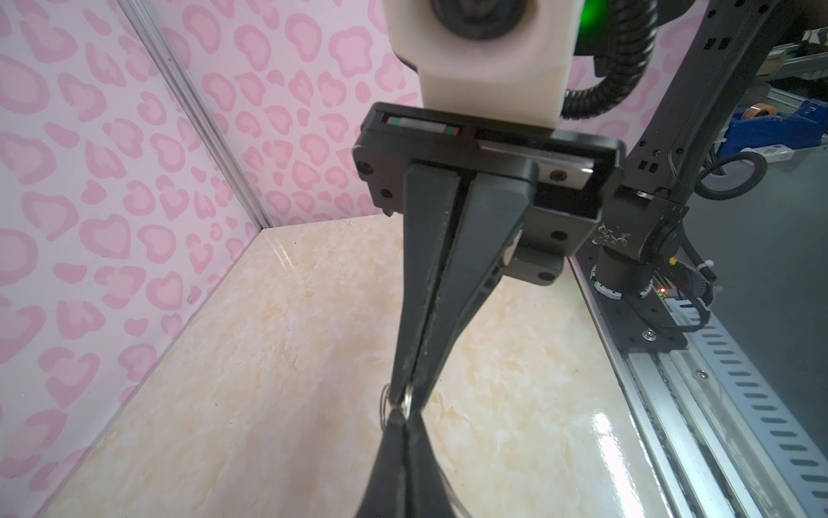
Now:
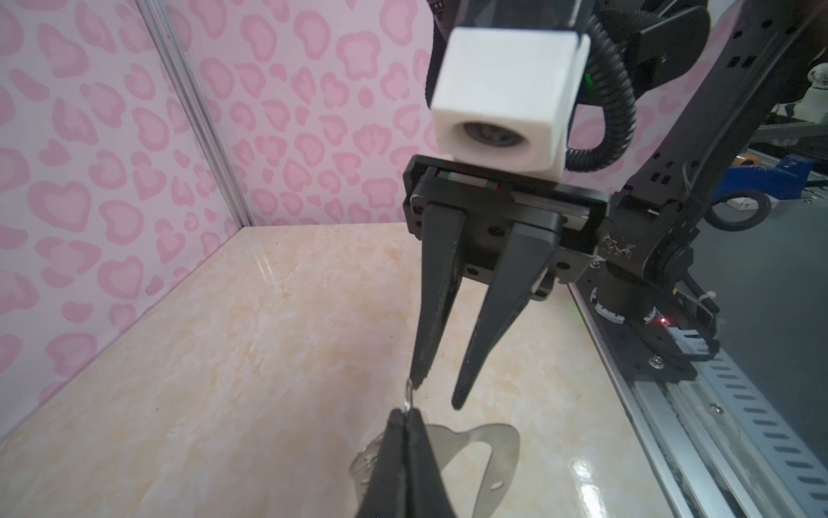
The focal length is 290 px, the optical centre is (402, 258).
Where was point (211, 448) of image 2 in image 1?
[264, 434]
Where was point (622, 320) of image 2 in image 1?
[620, 296]
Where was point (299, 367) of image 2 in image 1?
[328, 360]
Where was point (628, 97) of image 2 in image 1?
moved
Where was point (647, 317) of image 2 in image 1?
[644, 291]
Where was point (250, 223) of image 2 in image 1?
[268, 224]
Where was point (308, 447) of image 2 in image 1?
[344, 429]
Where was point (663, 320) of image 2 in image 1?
[660, 292]
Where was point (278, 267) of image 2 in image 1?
[299, 267]
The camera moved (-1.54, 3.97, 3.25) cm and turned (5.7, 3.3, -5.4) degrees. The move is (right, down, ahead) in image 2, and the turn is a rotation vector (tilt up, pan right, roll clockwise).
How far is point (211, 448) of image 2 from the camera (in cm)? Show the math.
In image 1: (264, 434)
Lens distortion: small, but non-square pixels can throw off triangulation
Depth ≈ 31.2 cm
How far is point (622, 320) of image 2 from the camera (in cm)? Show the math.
In image 1: (620, 296)
Lens distortion: small
Without the rotation = (620, 296) rotated by (-5.7, -3.3, 5.4) degrees = (593, 343)
Shift in x = 593 - 622 = -29 px
Pixels from centre = 593 - 402 = 191 px
Depth = (focal length × move right - pixels from centre × move ahead) / shift = (290 × (-1.54) - 191 × 3.25) / (-29) = (-446.6 - 620.75) / (-29) = -1067.35 / (-29) = 36.8 cm
